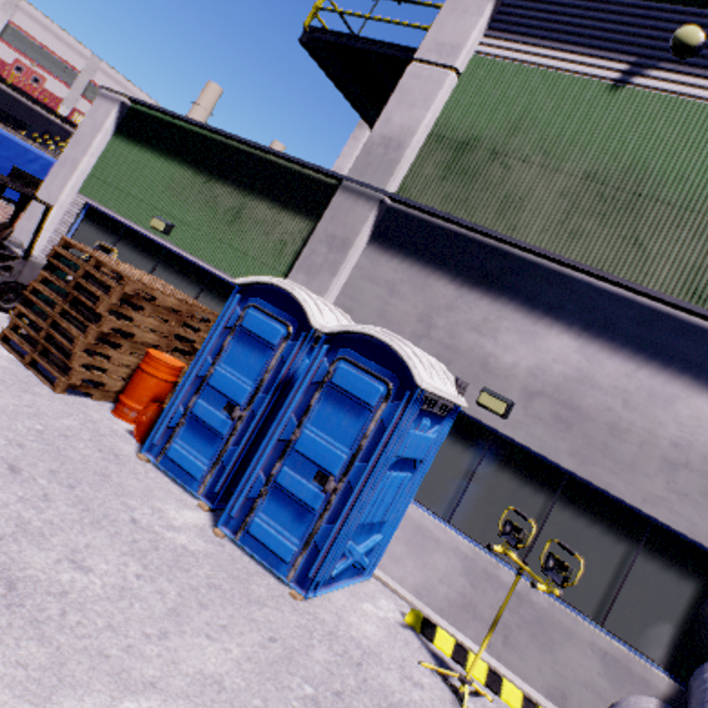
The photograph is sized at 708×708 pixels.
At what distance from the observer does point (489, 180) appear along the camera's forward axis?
29.3 ft

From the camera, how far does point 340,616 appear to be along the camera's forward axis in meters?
6.61

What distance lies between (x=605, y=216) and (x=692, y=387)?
8.88 feet

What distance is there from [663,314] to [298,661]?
5.81m

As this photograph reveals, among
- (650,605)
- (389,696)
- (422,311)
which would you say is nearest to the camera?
(389,696)

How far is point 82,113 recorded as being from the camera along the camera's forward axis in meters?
63.4

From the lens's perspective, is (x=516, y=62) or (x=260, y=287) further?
(x=516, y=62)

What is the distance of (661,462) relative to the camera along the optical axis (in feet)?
22.1

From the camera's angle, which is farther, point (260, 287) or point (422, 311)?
point (422, 311)

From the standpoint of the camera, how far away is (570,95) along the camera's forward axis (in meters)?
8.57

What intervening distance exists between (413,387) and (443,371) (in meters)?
1.21

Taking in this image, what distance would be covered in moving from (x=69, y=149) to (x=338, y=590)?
12.4 meters

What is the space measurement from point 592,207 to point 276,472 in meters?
5.64

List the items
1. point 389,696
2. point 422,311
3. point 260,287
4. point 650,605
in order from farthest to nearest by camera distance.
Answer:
1. point 422,311
2. point 260,287
3. point 650,605
4. point 389,696

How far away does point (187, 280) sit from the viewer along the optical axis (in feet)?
39.4

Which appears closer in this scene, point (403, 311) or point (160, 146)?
point (403, 311)

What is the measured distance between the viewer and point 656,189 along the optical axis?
7.54 metres

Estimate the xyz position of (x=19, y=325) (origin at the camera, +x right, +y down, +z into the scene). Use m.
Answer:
(-5.23, -0.49, 10.23)

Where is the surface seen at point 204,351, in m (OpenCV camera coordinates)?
(-1.94, -0.06, 8.23)

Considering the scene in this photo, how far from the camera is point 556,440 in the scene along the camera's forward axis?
7.47 meters

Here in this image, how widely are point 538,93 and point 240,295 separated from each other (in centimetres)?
566

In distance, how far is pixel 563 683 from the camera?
6777 millimetres

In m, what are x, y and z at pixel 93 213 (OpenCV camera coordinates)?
(-5.76, -3.24, 14.10)
